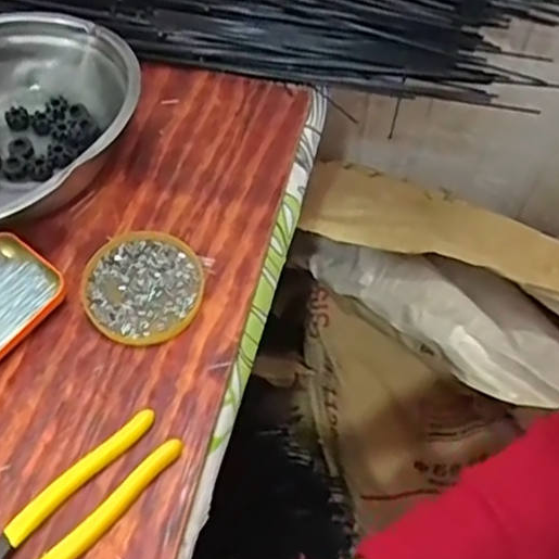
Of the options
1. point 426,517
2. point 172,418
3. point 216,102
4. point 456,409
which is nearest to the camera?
point 426,517

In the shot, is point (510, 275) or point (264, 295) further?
point (510, 275)

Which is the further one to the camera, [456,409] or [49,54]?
[456,409]

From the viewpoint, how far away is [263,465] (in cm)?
116.6

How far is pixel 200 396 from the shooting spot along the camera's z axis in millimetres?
465

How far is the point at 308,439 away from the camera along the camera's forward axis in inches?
45.68

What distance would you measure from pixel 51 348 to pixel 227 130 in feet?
0.744

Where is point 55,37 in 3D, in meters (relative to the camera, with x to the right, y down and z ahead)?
(-0.185, -0.200, 0.564)

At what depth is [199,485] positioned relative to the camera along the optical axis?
1.484 feet

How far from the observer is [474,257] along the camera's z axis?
27.68 inches

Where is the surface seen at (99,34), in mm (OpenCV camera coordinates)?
(-150, -204, 570)

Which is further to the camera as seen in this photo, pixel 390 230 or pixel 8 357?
pixel 390 230

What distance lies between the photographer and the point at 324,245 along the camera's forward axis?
82.3 centimetres

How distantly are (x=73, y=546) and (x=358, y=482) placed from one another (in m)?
0.725

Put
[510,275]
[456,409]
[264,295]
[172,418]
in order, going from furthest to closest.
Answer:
[456,409] → [510,275] → [264,295] → [172,418]

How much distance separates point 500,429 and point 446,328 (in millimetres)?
409

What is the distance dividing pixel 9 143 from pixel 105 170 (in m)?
0.085

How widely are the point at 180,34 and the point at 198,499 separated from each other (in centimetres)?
39.7

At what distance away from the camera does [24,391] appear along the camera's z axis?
0.461 m

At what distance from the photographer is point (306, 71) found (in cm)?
61.1

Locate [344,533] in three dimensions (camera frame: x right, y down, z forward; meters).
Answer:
(0.097, 0.385, 1.136)

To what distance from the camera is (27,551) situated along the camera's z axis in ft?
1.348

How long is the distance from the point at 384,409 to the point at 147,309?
625mm
